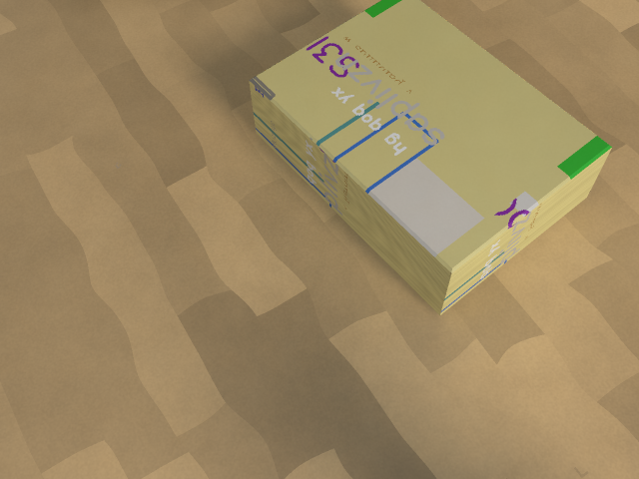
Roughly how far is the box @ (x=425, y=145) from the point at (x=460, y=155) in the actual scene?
11 mm
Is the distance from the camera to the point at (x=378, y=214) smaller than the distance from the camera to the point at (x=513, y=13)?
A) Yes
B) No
A
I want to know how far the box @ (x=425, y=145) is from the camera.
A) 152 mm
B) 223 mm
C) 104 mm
B
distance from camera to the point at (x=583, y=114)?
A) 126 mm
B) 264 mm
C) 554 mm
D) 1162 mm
B
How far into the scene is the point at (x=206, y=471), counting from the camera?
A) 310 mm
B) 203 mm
B
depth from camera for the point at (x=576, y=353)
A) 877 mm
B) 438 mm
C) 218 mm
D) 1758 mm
C
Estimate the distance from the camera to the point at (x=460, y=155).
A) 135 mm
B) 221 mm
B
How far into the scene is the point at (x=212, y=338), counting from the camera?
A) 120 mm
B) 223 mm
B
